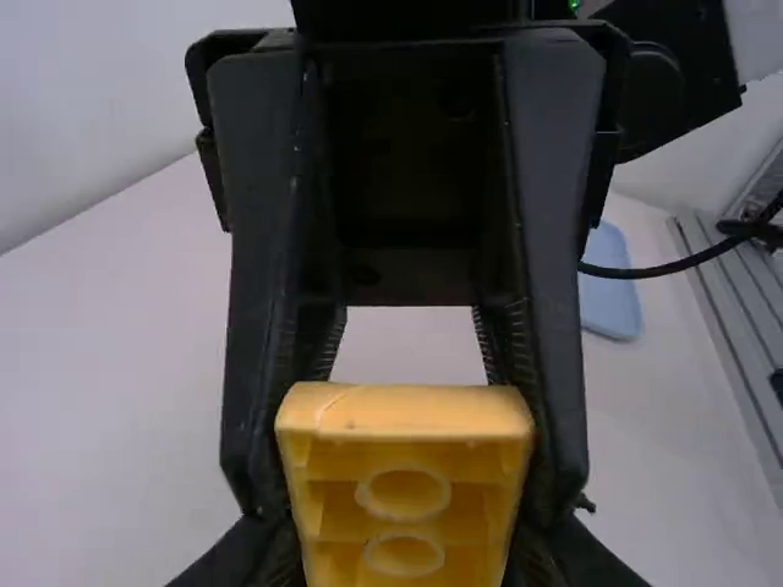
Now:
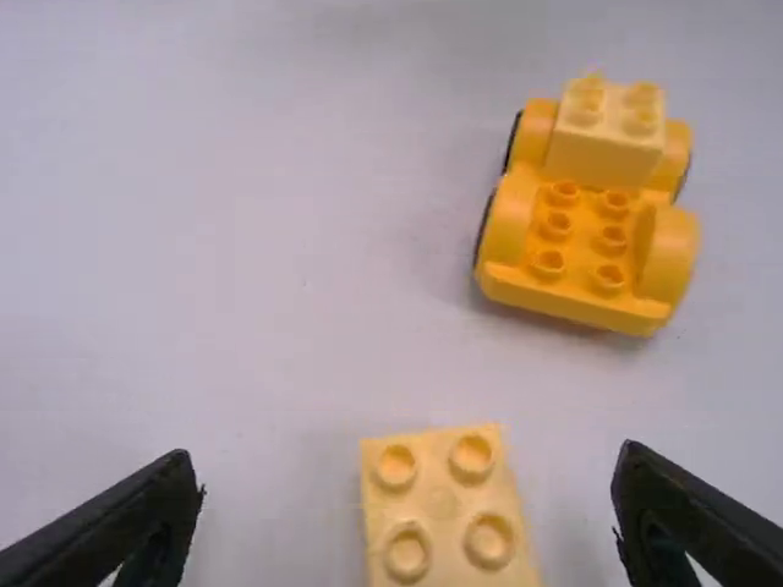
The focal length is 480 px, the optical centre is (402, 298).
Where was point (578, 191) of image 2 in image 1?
out of view
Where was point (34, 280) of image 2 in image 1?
out of view
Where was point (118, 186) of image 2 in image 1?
out of view
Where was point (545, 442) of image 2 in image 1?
out of view
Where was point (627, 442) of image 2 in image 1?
on the gripper
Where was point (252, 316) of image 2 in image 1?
out of view
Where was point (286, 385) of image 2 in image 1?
out of view
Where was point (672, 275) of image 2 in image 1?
out of view
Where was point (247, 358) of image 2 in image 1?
out of view
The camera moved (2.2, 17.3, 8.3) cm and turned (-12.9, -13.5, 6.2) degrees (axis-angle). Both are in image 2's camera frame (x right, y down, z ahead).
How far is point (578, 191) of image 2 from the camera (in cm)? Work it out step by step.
In image 1: out of view, so can't triangulate
Depth ≈ 14.8 cm
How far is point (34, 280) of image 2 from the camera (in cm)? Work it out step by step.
In image 1: out of view, so can't triangulate
Depth ≈ 16.1 cm
